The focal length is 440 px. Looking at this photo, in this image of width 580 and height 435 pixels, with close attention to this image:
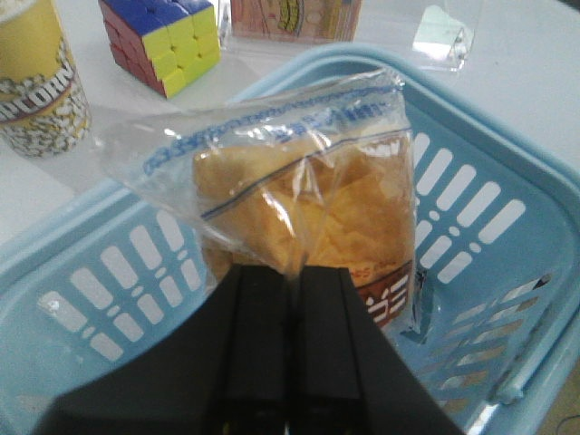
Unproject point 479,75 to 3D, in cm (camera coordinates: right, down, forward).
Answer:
(23.9, -15.4, 56.7)

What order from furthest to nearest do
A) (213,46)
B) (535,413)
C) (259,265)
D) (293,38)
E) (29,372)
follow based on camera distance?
1. (293,38)
2. (213,46)
3. (29,372)
4. (535,413)
5. (259,265)

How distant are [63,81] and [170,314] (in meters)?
0.233

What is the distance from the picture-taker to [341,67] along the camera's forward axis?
0.307 meters

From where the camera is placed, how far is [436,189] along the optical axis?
33.3cm

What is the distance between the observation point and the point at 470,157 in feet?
0.965

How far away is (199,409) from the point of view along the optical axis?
6.2cm

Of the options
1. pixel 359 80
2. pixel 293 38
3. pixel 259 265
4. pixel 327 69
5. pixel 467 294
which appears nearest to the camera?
pixel 259 265

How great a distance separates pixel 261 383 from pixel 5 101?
40.7cm

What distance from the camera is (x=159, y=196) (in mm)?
132

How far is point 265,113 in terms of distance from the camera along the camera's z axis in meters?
0.140

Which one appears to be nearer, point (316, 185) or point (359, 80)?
point (316, 185)

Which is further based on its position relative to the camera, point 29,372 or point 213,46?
point 213,46

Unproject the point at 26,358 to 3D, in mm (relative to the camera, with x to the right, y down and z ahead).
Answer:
(-137, 83, 232)

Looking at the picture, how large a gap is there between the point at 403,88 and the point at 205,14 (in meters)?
0.265

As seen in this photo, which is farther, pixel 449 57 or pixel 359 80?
pixel 449 57

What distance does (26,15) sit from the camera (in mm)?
332

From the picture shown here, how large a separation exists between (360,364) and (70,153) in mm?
468

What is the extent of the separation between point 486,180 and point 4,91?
383mm

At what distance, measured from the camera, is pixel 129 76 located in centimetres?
52.7

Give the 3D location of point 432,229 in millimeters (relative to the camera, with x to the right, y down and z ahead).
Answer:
(115, 26, 360)

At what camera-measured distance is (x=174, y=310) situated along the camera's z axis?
36.7 centimetres

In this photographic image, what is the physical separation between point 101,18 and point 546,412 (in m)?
0.614
